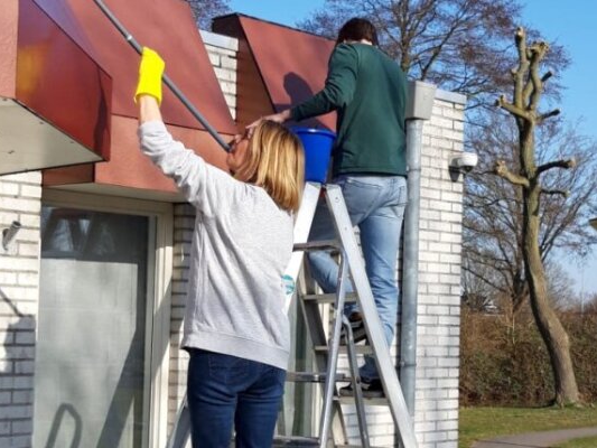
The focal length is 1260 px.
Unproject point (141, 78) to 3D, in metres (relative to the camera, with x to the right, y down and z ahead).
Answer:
(-0.54, -0.50, 4.36)

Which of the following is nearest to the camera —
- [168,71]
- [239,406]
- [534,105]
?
[239,406]

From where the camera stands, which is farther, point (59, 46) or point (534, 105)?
point (534, 105)

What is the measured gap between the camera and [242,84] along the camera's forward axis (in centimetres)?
844

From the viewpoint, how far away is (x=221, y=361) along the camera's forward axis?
410cm

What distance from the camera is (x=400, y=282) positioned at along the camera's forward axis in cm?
896

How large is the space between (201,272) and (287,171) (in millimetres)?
472

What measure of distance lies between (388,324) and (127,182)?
1846 millimetres

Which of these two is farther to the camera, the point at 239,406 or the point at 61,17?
the point at 61,17

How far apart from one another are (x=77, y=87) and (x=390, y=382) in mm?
1799

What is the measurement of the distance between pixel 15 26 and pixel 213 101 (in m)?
3.34

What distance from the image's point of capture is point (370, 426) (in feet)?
29.5

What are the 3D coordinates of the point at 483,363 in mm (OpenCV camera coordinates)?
(5004, 3777, 34079)

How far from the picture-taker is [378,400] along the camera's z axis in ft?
17.7

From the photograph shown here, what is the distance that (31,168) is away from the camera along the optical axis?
6.57 metres

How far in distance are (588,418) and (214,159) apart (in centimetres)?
2218

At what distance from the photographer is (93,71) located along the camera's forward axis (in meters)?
5.57

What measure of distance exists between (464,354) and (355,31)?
91.8ft

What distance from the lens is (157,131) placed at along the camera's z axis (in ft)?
13.5

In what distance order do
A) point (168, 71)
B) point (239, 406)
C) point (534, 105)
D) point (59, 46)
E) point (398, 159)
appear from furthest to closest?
point (534, 105), point (168, 71), point (398, 159), point (59, 46), point (239, 406)

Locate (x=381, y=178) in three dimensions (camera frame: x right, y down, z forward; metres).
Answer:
(0.41, -0.22, 6.21)

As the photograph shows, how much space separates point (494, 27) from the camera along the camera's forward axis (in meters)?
30.4

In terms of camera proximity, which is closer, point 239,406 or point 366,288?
point 239,406
